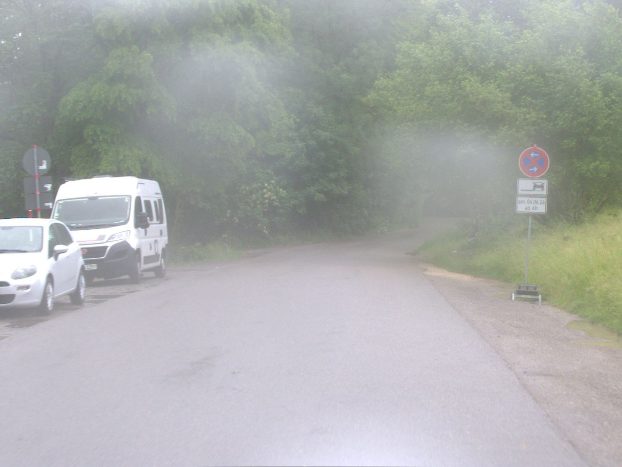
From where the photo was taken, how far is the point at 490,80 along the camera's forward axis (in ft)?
126

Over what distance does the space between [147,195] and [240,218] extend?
3445cm

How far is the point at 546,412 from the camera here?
9973 millimetres

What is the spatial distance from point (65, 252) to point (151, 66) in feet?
83.0

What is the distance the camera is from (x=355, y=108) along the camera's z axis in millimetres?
72886

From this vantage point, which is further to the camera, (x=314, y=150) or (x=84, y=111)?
(x=314, y=150)

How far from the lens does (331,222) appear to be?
69.1 metres

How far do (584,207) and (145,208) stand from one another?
17440mm

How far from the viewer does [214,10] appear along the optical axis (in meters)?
46.6

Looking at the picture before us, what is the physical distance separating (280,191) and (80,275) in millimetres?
42065

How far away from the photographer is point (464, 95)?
42.6 meters

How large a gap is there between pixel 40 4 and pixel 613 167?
78.4 ft

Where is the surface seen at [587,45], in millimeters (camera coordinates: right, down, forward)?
(8194, -5524, 39493)

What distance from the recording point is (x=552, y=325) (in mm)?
18777

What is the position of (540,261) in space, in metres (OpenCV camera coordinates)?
(4.85, 0.59, 28.17)

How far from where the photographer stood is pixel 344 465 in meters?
7.62

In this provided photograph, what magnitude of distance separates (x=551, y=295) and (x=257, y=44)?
22.5 m

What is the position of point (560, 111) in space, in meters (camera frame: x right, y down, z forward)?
(7.41, -3.61, 39.59)

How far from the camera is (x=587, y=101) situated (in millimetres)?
37435

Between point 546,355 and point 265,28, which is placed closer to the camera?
point 546,355

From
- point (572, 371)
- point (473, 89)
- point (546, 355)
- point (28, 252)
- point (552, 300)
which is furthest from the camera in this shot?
point (473, 89)

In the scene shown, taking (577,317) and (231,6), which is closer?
(577,317)

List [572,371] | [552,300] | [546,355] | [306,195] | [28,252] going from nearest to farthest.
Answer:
[572,371] < [546,355] < [28,252] < [552,300] < [306,195]
